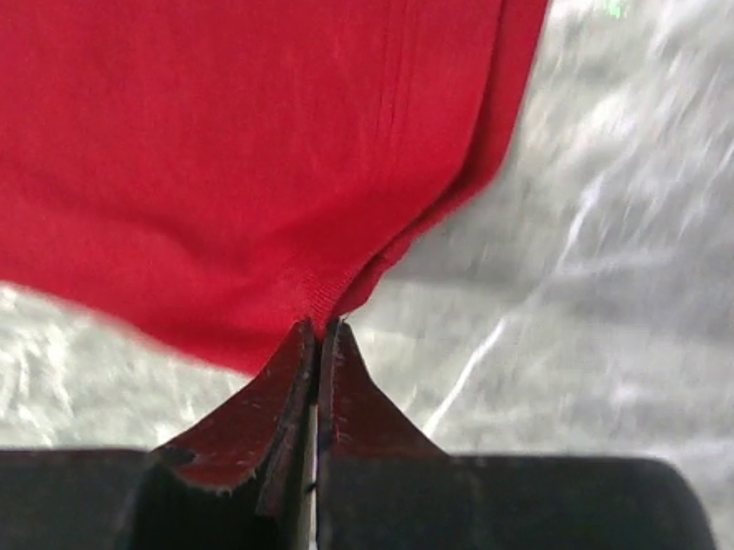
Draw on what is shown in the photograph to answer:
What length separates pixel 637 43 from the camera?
141mm

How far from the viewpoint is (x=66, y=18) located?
6.13 inches

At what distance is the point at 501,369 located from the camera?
19.3cm

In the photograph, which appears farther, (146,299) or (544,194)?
(146,299)

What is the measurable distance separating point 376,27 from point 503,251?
6.6cm

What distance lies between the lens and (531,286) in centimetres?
17.7

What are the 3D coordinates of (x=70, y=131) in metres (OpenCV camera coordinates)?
(-0.081, -0.039, 0.173)

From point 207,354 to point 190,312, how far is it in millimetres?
17

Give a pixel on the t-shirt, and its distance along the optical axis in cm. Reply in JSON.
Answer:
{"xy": [134, 61], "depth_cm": 15.9}

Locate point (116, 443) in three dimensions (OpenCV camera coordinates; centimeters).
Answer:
(-9.3, 6.2, 23.9)

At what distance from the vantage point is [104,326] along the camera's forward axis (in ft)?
0.688

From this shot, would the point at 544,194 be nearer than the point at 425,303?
Yes

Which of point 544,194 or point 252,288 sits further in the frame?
point 252,288

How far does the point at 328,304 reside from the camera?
17.5 cm

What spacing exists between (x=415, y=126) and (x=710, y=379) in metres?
0.110

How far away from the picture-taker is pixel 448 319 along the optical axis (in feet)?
0.613

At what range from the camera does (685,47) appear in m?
0.140

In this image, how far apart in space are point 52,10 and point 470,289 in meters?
0.129
